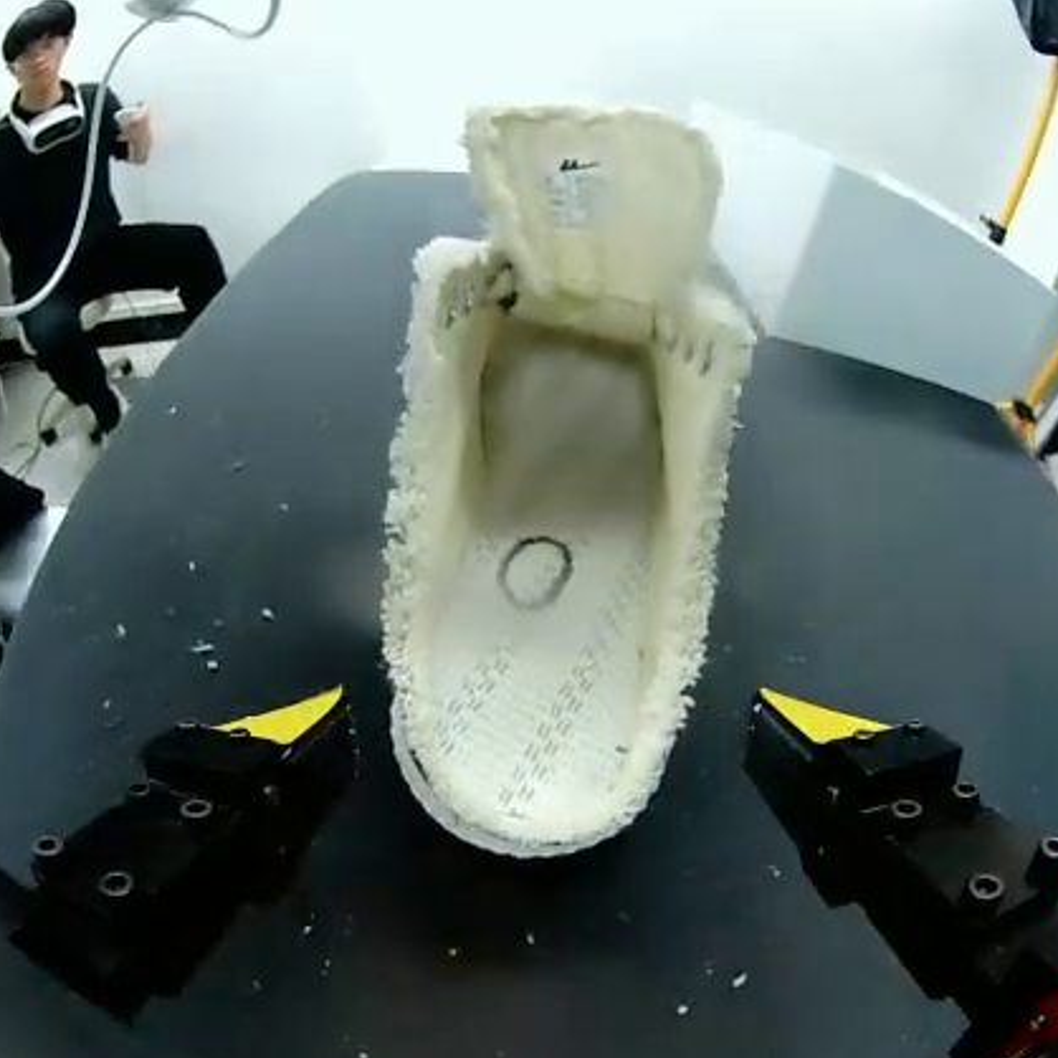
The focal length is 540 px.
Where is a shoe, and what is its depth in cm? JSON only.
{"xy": [555, 497], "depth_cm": 20.0}
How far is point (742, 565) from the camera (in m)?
0.21
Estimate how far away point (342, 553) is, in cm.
17.8
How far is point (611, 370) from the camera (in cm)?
21.9
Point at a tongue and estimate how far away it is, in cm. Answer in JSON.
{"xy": [593, 196], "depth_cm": 16.6}
